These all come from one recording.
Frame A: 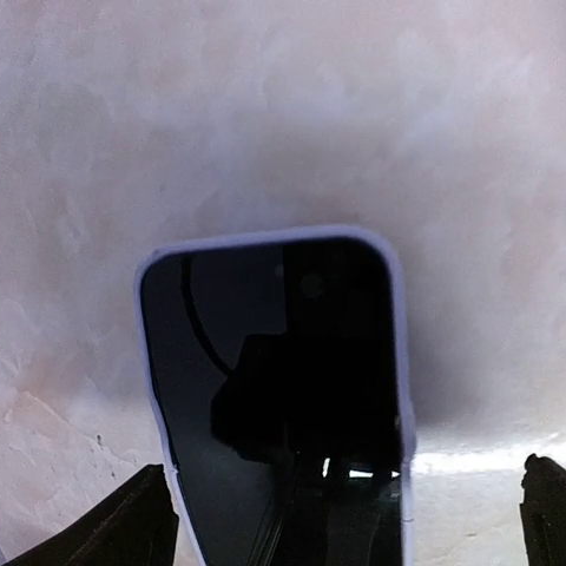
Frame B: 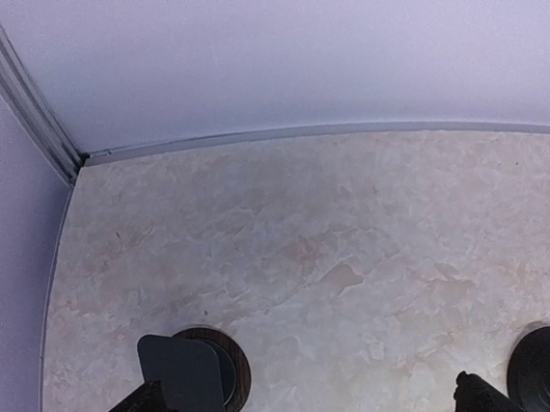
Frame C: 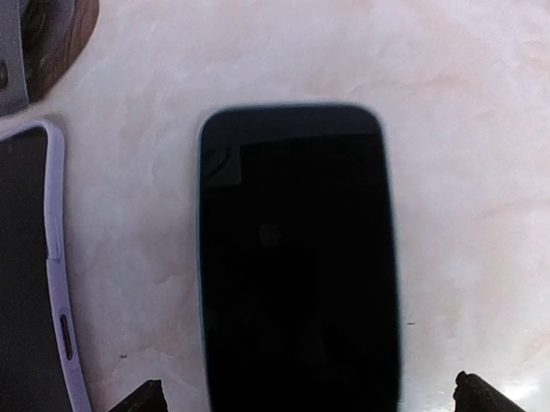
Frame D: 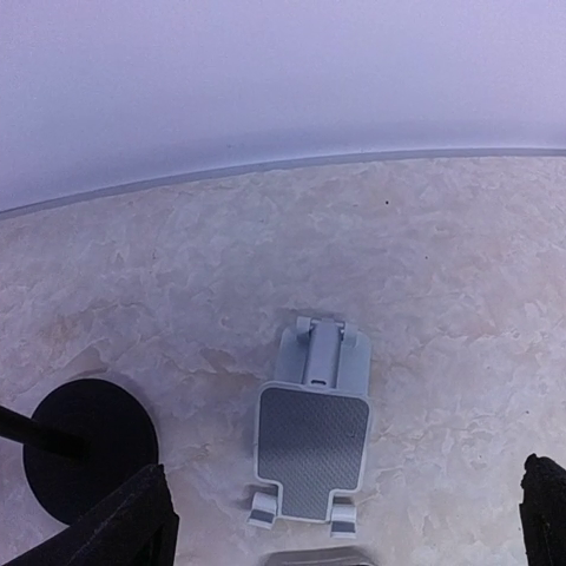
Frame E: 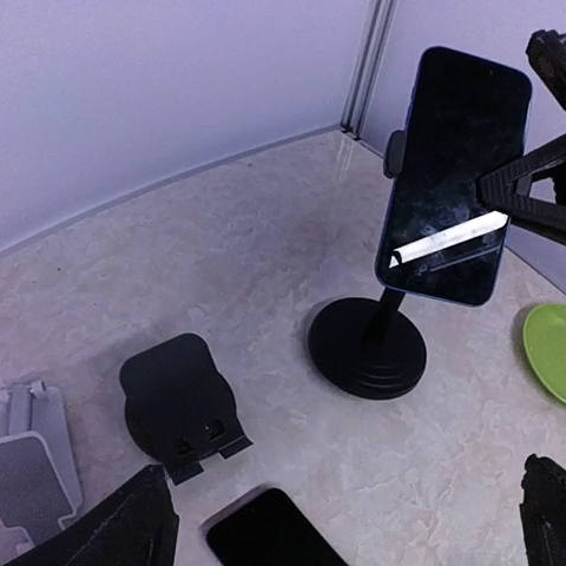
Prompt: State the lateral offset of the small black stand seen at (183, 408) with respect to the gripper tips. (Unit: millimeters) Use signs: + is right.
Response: -113

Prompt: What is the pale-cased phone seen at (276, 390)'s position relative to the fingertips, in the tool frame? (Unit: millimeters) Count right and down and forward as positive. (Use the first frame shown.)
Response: [-20, -7, 30]

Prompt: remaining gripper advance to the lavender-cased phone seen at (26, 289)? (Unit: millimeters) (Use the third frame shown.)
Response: 25

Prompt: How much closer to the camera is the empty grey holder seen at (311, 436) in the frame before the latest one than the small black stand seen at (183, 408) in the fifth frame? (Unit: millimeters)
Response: 50

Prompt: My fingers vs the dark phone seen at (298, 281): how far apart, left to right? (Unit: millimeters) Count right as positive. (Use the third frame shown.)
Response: -4

